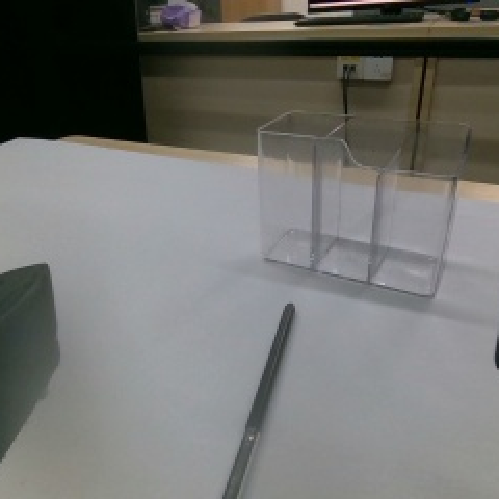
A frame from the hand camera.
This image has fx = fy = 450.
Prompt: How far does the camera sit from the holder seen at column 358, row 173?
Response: Approximately 11.0 inches.

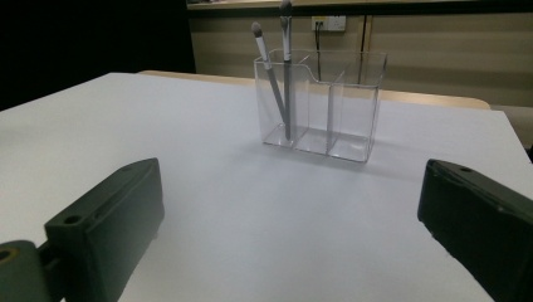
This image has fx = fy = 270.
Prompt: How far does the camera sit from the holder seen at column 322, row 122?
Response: Approximately 11.3 inches.

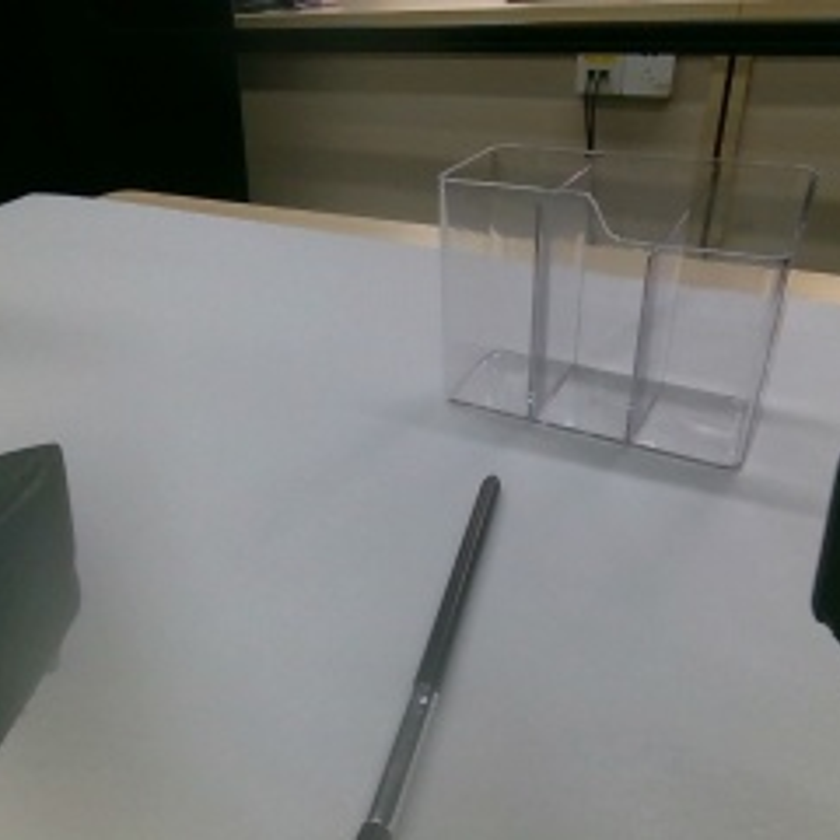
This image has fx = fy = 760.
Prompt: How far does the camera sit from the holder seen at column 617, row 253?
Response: Approximately 10.6 inches.

